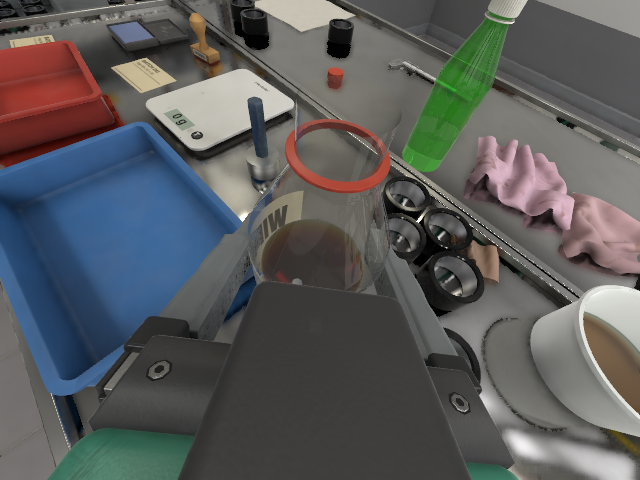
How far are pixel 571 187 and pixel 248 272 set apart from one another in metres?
0.58

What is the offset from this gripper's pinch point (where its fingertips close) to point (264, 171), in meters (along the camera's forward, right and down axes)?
(0.197, -0.081, -0.097)

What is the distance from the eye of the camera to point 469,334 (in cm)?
28.8

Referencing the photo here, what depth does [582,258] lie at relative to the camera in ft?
1.19

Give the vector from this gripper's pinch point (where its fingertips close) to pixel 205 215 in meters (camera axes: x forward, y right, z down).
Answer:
(0.166, -0.156, -0.028)

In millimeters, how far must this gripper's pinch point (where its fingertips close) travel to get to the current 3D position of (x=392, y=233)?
214

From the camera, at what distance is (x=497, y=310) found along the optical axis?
1.007ft

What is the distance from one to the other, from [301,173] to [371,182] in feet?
0.07

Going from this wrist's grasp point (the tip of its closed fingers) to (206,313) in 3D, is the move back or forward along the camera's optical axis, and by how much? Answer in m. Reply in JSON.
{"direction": "back", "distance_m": 0.088}

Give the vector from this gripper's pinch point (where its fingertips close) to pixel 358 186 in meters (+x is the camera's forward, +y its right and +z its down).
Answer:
(-0.095, 0.014, -0.010)

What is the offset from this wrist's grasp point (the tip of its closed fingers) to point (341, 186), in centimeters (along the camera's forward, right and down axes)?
(-9.6, 0.9, -1.0)

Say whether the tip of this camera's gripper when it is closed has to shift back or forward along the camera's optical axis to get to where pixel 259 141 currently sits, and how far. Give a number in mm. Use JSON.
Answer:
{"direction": "forward", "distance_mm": 169}

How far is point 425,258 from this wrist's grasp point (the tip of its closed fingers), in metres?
0.23

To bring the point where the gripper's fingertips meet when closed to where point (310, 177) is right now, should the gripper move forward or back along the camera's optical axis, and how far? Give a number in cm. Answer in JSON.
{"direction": "back", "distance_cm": 9.6}

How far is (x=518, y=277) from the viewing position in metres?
0.34

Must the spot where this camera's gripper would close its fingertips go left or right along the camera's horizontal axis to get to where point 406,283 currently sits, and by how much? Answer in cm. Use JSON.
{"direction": "right", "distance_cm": 4.2}

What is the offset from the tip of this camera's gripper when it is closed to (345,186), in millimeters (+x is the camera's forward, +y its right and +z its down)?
(-96, 10, -10)

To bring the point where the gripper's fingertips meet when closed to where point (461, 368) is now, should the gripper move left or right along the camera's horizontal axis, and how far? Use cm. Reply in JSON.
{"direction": "right", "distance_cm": 4.6}

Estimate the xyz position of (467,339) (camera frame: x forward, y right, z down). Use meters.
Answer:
(0.285, 0.173, 0.117)

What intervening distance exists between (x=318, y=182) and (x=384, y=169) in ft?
0.08
